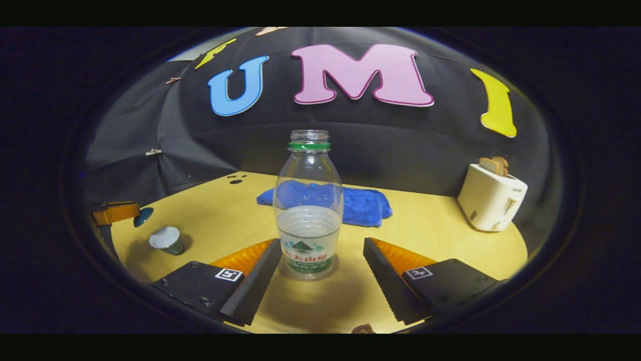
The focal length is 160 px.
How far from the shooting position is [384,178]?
0.538 m

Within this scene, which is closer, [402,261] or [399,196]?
[402,261]

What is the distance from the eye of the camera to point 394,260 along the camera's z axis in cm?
10.1

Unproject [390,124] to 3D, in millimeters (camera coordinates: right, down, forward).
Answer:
(225, -247, 420)

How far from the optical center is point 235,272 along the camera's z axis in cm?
7.9

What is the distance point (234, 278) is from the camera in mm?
73

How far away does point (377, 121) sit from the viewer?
43.1cm

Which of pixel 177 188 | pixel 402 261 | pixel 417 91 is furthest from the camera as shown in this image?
pixel 177 188

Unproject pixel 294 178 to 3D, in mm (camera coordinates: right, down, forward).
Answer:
(-21, -19, 153)

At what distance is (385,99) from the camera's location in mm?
376

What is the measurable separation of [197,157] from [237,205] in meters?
0.479

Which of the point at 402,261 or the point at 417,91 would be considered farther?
the point at 417,91

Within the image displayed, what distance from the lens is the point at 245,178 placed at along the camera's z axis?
0.673 metres

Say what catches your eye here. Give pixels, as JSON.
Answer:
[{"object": "water bottle", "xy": [309, 215]}, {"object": "white toaster", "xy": [491, 198]}, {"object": "blue towel", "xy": [360, 203]}, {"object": "pale wooden table", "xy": [440, 225]}]

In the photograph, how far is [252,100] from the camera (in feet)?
1.623

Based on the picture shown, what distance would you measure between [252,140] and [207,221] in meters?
0.435

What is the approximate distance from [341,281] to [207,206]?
44.4 centimetres

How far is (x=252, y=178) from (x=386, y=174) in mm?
532
